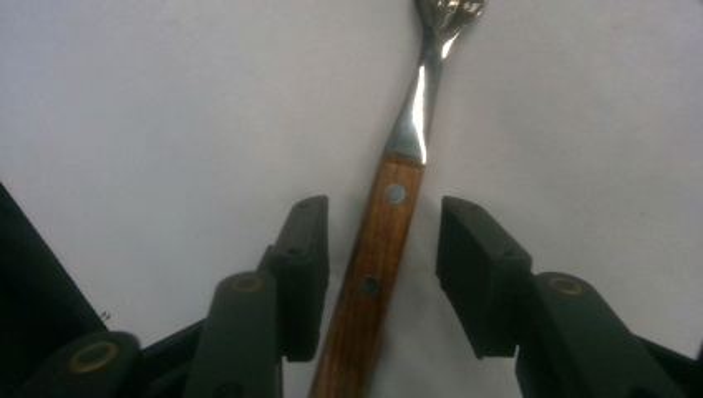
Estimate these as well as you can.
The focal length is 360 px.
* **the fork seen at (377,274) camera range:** 96 millimeters.
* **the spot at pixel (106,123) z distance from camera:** 119 millimeters.
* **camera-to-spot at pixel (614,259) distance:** 112 millimeters.
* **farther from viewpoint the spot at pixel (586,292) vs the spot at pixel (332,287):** The spot at pixel (332,287).
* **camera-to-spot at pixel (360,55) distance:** 117 millimeters.
